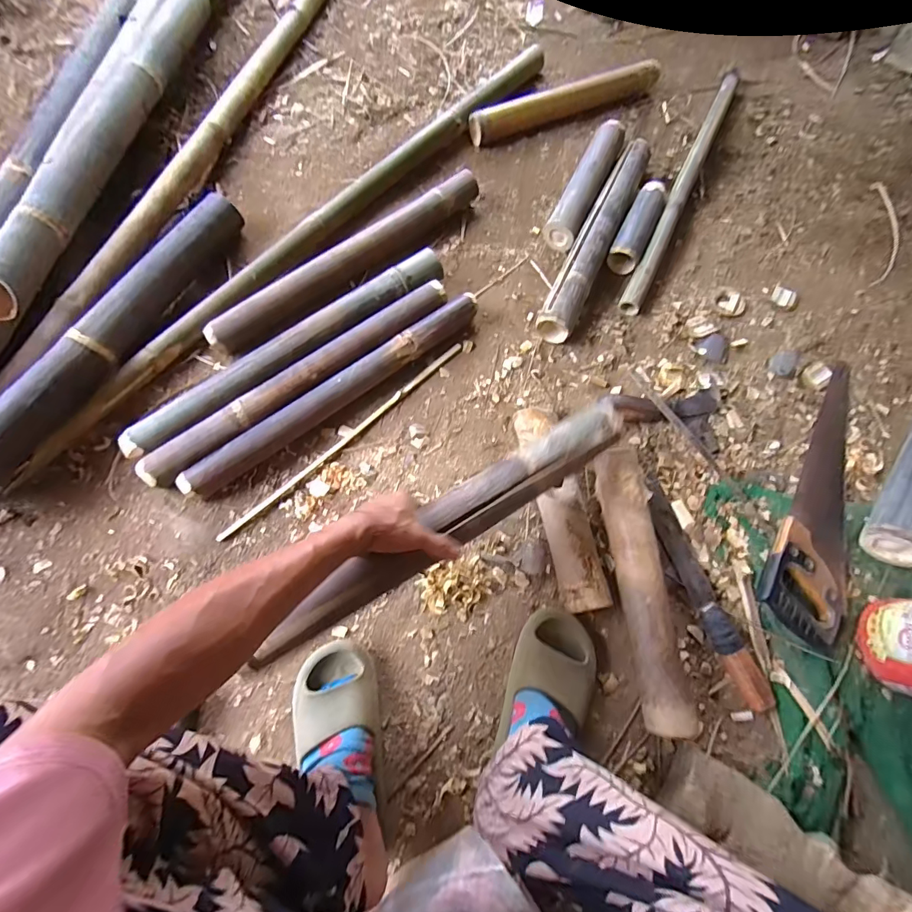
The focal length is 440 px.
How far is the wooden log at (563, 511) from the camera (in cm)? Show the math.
Edge pixels: (530, 407), (589, 613)
Real size ≈ 33.2 cm
Apparent size = √((589 − 530)² + (613 − 407)²) = 214 px
Depth = focal length × real size ÷ apparent size = 440 × 33.2 ÷ 214 = 68.3 cm
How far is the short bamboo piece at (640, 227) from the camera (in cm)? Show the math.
Edge pixels: (660, 181), (615, 274)
Real size ≈ 20.7 cm
Apparent size = √((660 − 615)² + (274 − 181)²) = 103 px
Depth = focal length × real size ÷ apparent size = 440 × 20.7 ÷ 103 = 88.4 cm
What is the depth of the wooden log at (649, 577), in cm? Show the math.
Edge pixels: (609, 451), (677, 739)
Real size ≈ 42.8 cm
Apparent size = √((677 − 609)² + (739 − 451)²) = 296 px
Depth = focal length × real size ÷ apparent size = 440 × 42.8 ÷ 296 = 63.6 cm
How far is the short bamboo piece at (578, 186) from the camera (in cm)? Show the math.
Edge pixels: (618, 120), (551, 248)
Real size ≈ 30.1 cm
Apparent size = √((618 − 551)² + (248 − 120)²) = 144 px
Depth = focal length × real size ÷ apparent size = 440 × 30.1 ÷ 144 = 92.0 cm
